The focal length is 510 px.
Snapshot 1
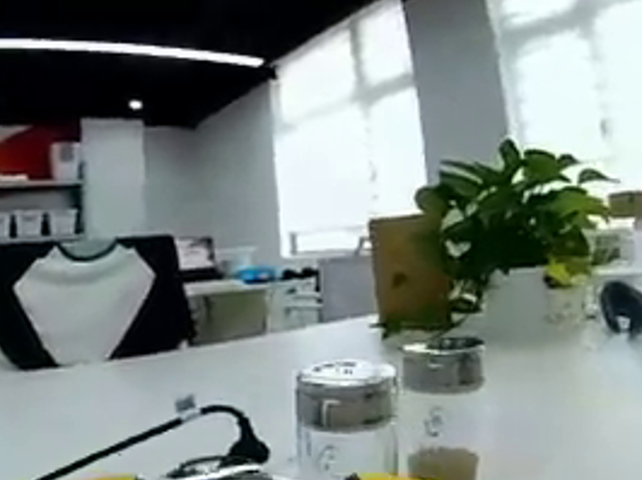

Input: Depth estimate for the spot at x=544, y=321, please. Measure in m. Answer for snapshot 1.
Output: The spot at x=544, y=321 sits about 0.86 metres away.
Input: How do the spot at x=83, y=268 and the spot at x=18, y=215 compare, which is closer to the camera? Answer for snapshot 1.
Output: The spot at x=83, y=268.
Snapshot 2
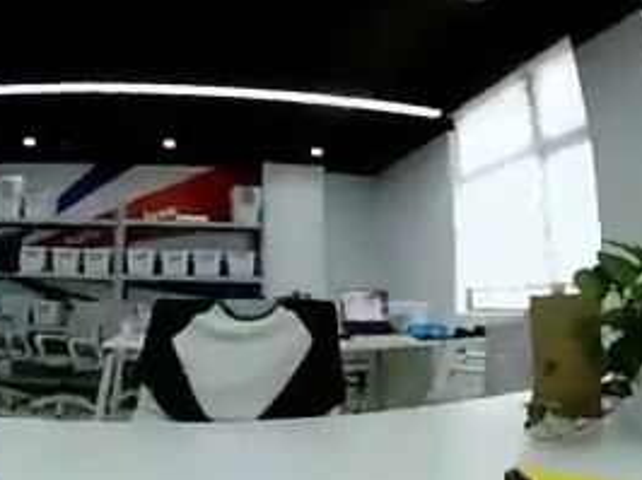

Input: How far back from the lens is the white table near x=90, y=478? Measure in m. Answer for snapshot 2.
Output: It's about 0.56 metres away.
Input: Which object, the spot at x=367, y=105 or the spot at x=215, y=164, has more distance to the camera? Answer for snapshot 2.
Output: The spot at x=215, y=164 is the farther one.
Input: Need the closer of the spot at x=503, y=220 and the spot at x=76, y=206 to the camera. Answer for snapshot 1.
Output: the spot at x=503, y=220
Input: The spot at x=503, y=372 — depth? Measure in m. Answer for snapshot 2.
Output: Maybe 2.01 metres.
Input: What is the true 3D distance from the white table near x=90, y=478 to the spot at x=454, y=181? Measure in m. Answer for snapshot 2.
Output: They're about 4.20 metres apart.
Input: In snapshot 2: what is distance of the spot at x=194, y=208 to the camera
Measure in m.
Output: It's roughly 5.24 metres from the lens.
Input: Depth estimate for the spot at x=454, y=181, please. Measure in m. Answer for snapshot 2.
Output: About 4.39 metres.
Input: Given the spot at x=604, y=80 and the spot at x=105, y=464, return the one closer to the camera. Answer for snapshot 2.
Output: the spot at x=105, y=464
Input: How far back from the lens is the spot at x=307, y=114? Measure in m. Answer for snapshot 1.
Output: It's roughly 4.13 metres from the lens.
